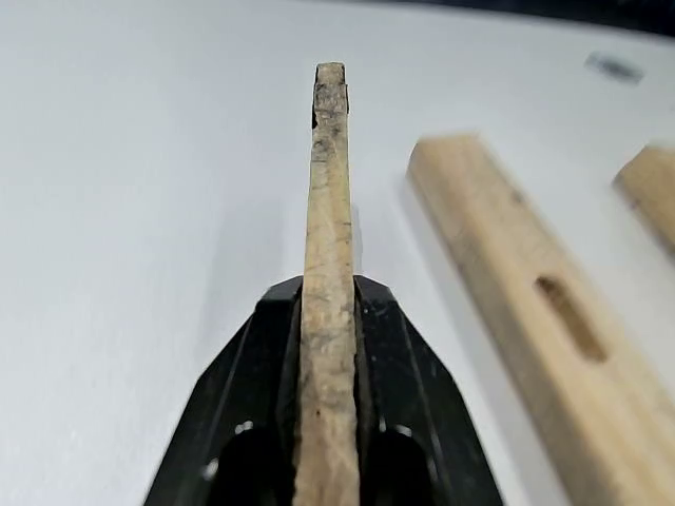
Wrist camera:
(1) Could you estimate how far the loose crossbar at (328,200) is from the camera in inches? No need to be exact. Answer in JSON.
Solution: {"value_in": 3}
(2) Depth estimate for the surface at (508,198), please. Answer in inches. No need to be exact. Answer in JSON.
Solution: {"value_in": 6}
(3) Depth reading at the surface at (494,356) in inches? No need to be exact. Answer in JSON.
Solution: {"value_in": 5}
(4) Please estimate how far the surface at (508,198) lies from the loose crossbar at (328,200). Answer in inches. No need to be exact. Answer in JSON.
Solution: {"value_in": 4}
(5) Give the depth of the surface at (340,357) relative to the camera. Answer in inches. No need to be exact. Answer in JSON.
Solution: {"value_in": 3}
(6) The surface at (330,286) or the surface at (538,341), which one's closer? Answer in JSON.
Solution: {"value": "surface at (330,286)"}
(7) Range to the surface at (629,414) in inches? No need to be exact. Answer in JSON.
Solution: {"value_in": 4}
